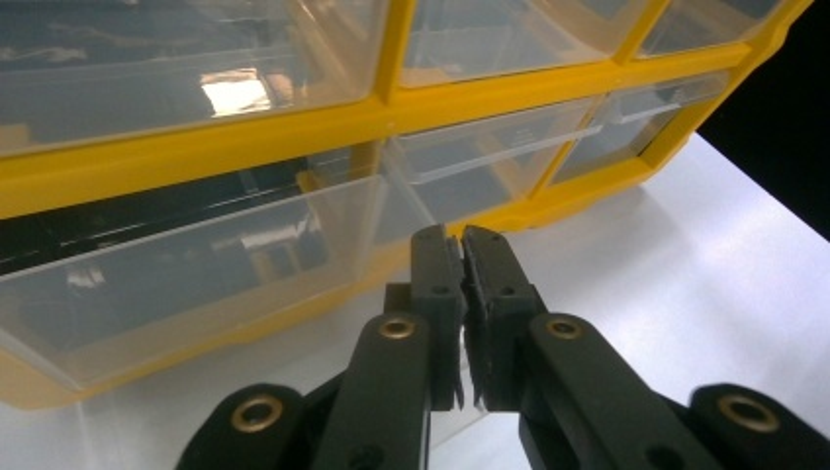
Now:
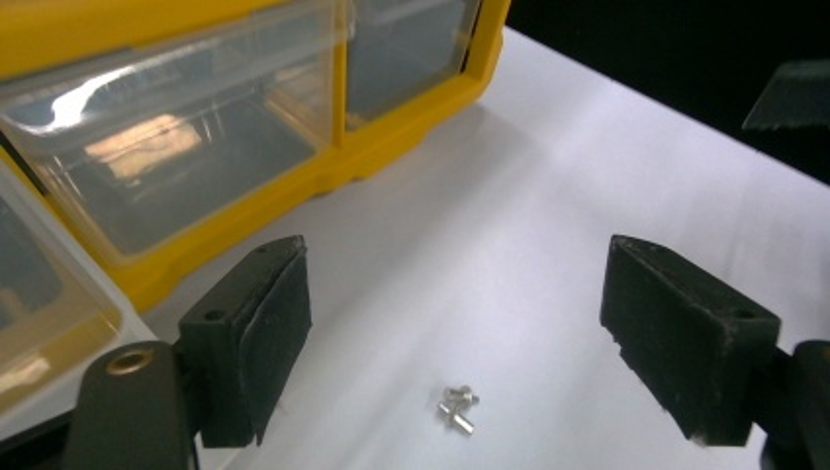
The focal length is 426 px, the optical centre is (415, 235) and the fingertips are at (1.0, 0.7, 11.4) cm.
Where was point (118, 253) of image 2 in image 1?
[373, 242]
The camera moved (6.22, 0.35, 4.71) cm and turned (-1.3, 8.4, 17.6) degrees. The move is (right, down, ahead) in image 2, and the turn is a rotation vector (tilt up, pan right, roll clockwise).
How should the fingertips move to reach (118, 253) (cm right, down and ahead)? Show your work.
Same point in image 1: (373, 242)
Lens distortion: small
With the camera's turn undone = (373, 242) rotated by (1.3, -8.4, -17.6) degrees = (312, 255)
Parallax in x = 312 - 118 = 194 px
Pixels from centre = 312 - 415 = -103 px
Depth = (focal length * move right - pixels from centre * move ahead) / parallax = (426 * 6.22 - (-103) * 4.71) / 194 = (2649.72 - (-485.13)) / 194 = 3134.85 / 194 = 16.2 cm
Right of the camera = (x - centre x) * depth / focal length = (118 - 415) * 16.2 / 426 = -11.3 cm
Down from the camera = (y - centre y) * depth / focal length = (253 - 235) * 16.2 / 426 = 0.7 cm
From the fingertips = (right, down, depth) - fingertips = (-11.3, 0.7, 16.2) - (1.0, 0.7, 11.4) = (-12.3, 0.0, 4.8) cm
If I closed now, would that point be between the fingertips? no
